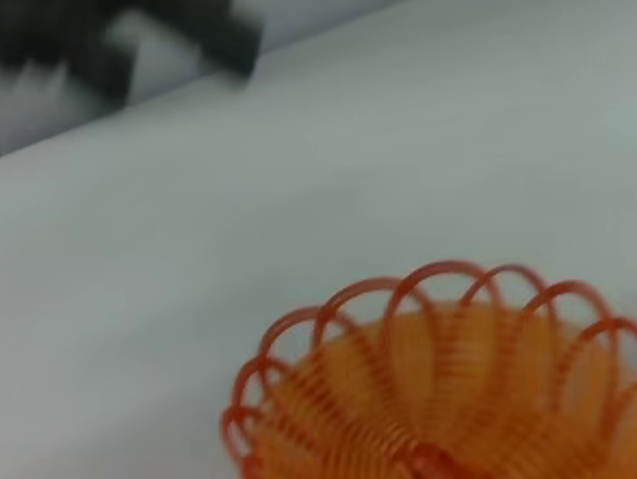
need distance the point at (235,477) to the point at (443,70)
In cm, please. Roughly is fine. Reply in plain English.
The Euclidean distance from the point at (235,477) to the point at (443,70) measures 40 cm.

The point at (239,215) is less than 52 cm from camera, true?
no

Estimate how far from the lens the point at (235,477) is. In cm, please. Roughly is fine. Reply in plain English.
The point at (235,477) appears at a camera distance of 49 cm.

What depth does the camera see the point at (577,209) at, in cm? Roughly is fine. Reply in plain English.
Measured from the camera, the point at (577,209) is 60 cm away.

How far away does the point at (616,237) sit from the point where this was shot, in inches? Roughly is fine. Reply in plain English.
Relative to the camera, the point at (616,237) sits at a depth of 22 in.

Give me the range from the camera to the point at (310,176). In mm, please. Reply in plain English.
The range from the camera to the point at (310,176) is 731 mm.

